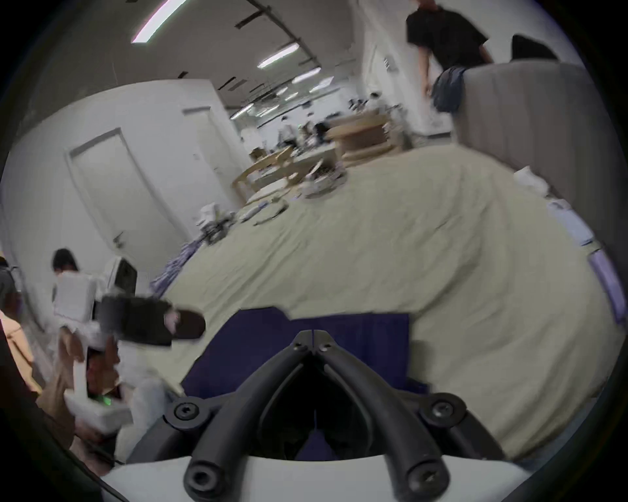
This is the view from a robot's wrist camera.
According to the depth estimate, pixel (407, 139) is 156 cm from the camera.
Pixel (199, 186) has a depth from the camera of 235 cm.
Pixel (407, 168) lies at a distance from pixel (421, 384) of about 77 cm.
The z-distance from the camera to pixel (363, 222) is 48 cm.
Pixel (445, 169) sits 53 cm from the camera.
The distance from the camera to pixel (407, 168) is 67 cm.
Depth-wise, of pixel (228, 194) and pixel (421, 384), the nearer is pixel (421, 384).
